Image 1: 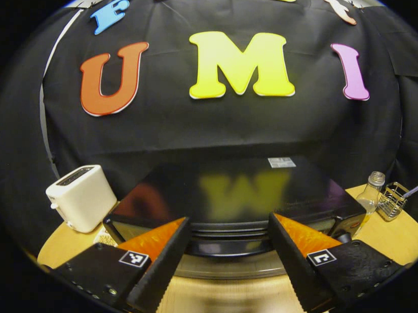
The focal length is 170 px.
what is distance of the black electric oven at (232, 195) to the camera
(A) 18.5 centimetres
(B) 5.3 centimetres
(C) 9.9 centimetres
(A) 18.5 centimetres
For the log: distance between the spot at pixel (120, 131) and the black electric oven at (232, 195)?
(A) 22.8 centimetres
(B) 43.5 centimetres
(B) 43.5 centimetres
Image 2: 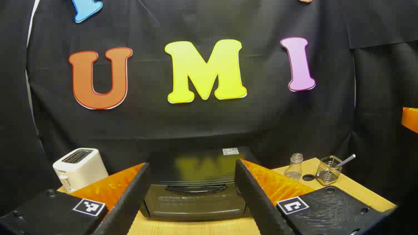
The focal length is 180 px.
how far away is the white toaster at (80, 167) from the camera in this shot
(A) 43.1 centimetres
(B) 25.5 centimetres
(A) 43.1 centimetres
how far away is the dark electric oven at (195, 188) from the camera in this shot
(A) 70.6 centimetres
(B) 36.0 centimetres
(B) 36.0 centimetres
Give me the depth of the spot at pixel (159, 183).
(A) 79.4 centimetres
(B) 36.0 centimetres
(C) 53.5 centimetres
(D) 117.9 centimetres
(B) 36.0 centimetres
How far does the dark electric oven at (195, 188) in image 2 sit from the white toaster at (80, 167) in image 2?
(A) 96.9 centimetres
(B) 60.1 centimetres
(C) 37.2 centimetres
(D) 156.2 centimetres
(C) 37.2 centimetres
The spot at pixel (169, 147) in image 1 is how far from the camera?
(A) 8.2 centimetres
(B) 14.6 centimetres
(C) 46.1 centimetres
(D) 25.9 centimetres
(C) 46.1 centimetres
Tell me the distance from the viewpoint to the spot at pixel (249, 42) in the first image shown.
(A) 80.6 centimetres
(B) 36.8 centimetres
(B) 36.8 centimetres
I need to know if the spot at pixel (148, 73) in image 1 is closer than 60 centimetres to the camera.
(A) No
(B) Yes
(B) Yes
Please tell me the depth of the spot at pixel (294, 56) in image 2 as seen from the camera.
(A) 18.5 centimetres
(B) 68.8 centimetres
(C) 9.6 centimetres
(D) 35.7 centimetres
(B) 68.8 centimetres
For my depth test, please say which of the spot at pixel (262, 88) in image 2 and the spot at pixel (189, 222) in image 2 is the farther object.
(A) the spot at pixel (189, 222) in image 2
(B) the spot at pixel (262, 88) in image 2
(B) the spot at pixel (262, 88) in image 2
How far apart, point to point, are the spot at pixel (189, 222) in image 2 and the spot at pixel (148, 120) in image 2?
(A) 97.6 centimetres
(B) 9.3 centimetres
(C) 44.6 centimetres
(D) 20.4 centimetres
(C) 44.6 centimetres
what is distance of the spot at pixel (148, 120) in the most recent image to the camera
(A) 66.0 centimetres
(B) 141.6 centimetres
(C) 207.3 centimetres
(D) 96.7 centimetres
(A) 66.0 centimetres
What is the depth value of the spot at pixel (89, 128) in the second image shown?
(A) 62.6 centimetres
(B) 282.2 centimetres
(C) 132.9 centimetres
(A) 62.6 centimetres
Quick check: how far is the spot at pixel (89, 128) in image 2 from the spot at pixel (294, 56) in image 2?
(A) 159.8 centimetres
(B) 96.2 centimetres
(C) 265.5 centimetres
(B) 96.2 centimetres
